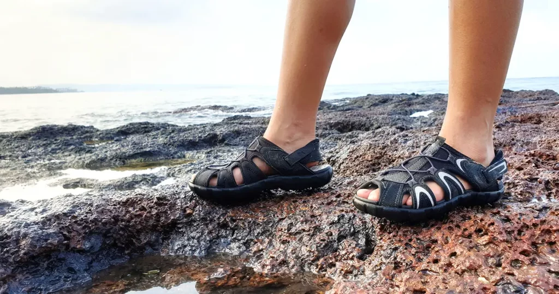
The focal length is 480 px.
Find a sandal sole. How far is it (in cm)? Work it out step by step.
Location: (427, 210)
Endpoints: (358, 209), (502, 196)
Apparent size = √((502 - 358)² + (209 - 196)²) = 145 px
Actual size ≈ 23.9 cm
Depth = focal length × actual size / apparent size = 480 × 23.9 / 145 = 79.1 cm
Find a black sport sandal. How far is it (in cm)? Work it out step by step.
Location: (438, 172)
Endpoints: (353, 201), (506, 169)
Apparent size = √((506 - 353)² + (201 - 169)²) = 156 px
Actual size ≈ 26.7 cm
Depth = focal length × actual size / apparent size = 480 × 26.7 / 156 = 82.2 cm
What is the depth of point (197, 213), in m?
0.981
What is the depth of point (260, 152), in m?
0.998
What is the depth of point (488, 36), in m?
0.803
